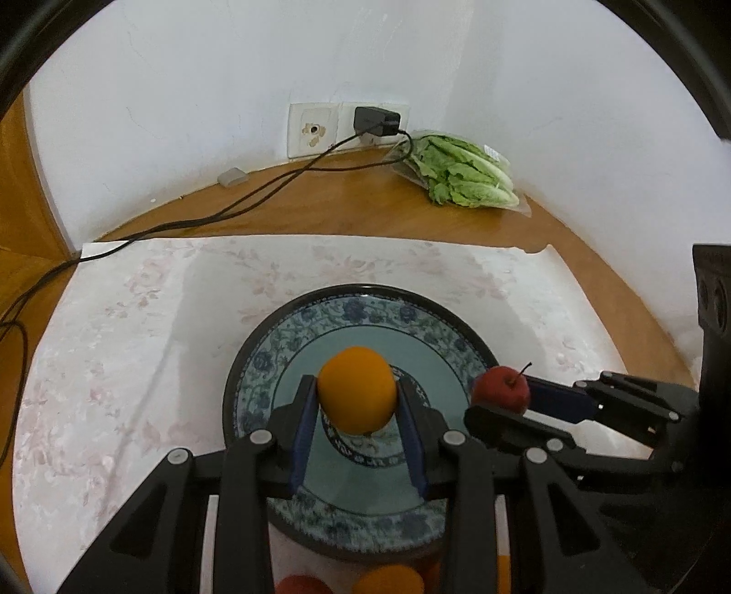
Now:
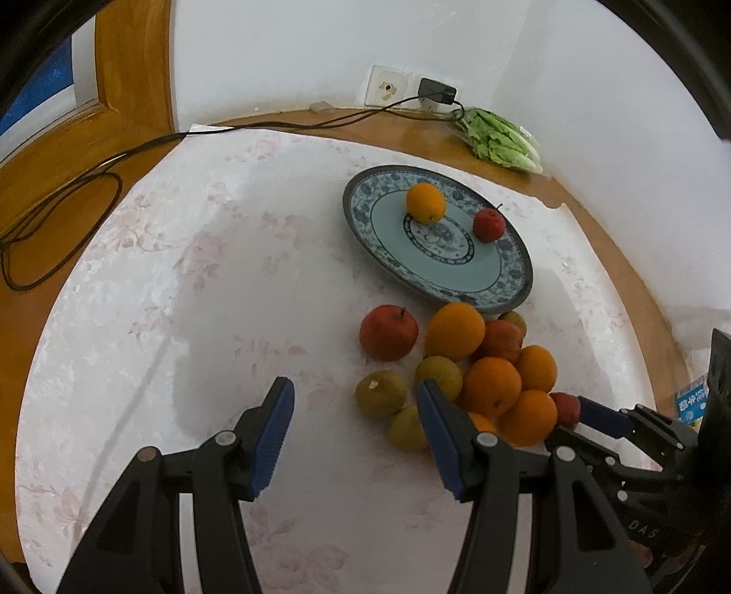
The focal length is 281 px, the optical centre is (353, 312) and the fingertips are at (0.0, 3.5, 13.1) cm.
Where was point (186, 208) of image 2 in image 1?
[74, 411]
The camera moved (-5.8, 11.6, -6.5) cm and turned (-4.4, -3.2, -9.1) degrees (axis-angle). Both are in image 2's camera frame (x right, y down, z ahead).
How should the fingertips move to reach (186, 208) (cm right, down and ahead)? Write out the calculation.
Match in image 1: (74, 411)
Lens distortion: too large to triangulate
Estimated depth ≈ 19.1 cm
Right of the camera ≈ -13.8 cm
Down from the camera ≈ -8.6 cm
Offset = (right, down, depth) - fingertips = (-13.8, -8.6, 19.1) - (0.0, 3.5, 13.1) = (-13.8, -12.1, 6.0) cm
Would the fingertips close on that exact spot? no
